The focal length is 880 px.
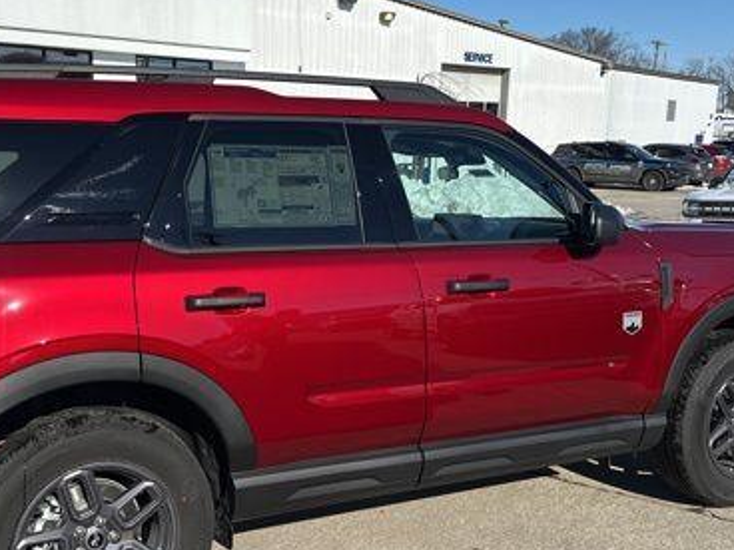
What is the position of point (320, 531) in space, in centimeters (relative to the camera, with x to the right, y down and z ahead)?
(-21, 113, 387)

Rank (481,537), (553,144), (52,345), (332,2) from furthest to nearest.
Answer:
(553,144), (332,2), (481,537), (52,345)

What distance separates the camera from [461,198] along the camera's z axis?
3733mm

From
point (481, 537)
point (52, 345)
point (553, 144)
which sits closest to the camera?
point (52, 345)

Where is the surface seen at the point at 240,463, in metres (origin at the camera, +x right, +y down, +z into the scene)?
(-0.45, 0.66, 3.06)

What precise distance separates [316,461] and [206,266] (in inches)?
33.3

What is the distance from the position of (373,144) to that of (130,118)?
940 mm

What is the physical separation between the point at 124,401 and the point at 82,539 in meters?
0.47

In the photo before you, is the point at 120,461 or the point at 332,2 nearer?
the point at 120,461

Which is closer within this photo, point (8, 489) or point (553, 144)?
point (8, 489)

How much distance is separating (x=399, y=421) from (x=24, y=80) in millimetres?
1821

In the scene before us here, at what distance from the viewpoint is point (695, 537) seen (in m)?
3.97

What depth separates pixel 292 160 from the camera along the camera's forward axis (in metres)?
3.25

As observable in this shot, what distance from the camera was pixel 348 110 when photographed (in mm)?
3397

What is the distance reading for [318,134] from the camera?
3300 mm

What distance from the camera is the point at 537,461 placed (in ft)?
12.3

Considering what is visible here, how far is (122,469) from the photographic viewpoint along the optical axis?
2849 millimetres

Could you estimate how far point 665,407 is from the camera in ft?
13.3

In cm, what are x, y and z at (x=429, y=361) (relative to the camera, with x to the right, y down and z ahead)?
(23, 33, 333)

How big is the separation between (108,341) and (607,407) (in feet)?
7.23

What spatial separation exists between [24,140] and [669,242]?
2.75 m

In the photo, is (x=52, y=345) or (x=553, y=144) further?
(x=553, y=144)

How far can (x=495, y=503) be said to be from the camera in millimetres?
4241
